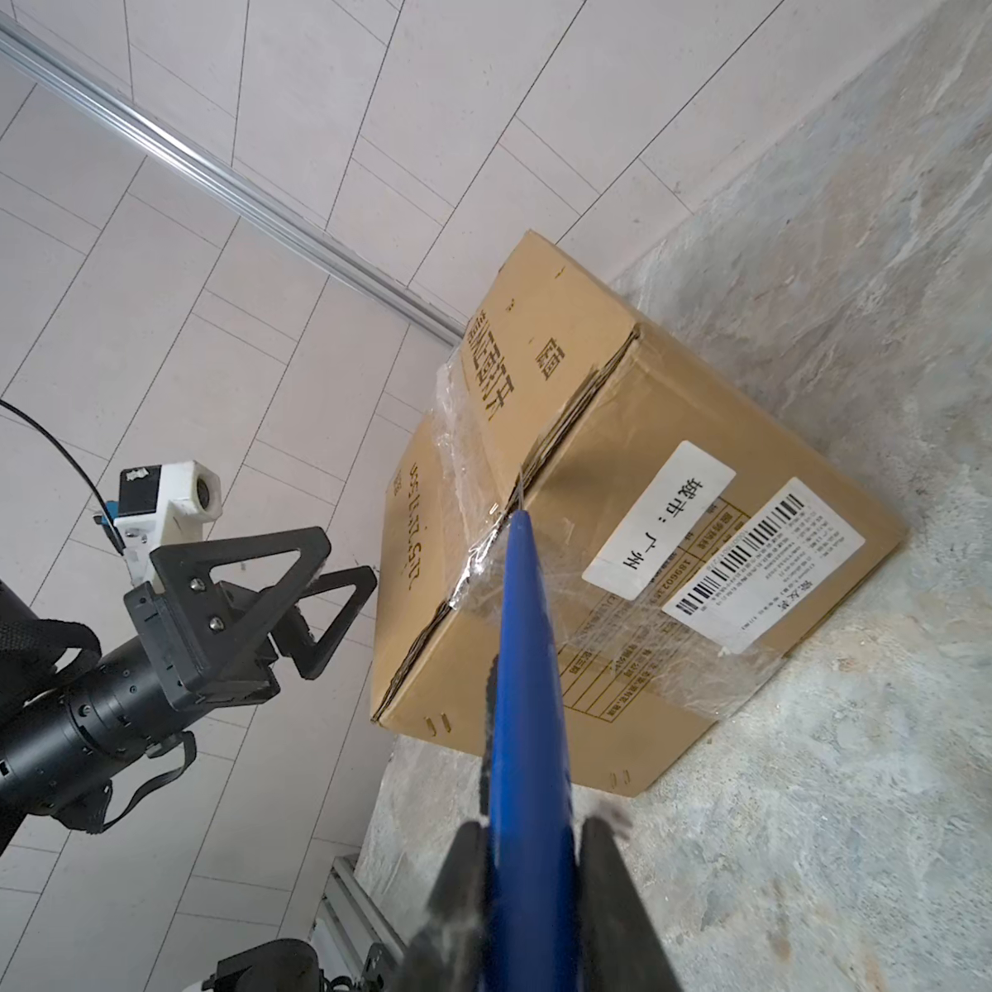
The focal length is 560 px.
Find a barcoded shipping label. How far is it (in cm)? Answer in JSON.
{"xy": [796, 539], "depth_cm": 24.8}
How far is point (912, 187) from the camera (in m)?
0.352
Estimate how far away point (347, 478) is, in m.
0.820
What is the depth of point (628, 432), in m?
0.207
